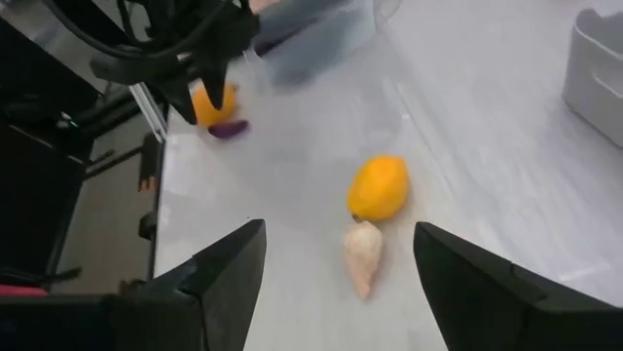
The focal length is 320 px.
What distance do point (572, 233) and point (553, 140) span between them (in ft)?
0.28

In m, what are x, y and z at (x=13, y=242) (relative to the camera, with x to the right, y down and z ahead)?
(-1.549, 0.333, 1.618)

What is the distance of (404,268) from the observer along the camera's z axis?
277 millimetres

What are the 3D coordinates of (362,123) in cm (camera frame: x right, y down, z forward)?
(5.9, -6.4, 37.6)

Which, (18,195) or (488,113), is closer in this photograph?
(488,113)

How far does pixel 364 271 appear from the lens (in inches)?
10.56

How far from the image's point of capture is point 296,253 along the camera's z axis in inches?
12.84

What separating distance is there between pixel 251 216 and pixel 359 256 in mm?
155

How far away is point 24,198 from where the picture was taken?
175.3cm

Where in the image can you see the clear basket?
(322, 44)

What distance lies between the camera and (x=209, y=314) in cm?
6.1

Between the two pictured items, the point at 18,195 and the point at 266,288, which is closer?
the point at 266,288

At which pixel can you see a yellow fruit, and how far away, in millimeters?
(379, 187), 279 millimeters

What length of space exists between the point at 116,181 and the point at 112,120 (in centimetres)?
162.0

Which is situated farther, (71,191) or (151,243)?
(71,191)

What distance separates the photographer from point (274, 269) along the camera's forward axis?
32.6cm

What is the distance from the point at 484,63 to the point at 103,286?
1.85m

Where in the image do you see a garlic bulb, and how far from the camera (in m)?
(363, 255), 0.265 m

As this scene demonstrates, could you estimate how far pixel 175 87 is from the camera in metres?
0.32

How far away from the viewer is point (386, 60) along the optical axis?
1.348 feet
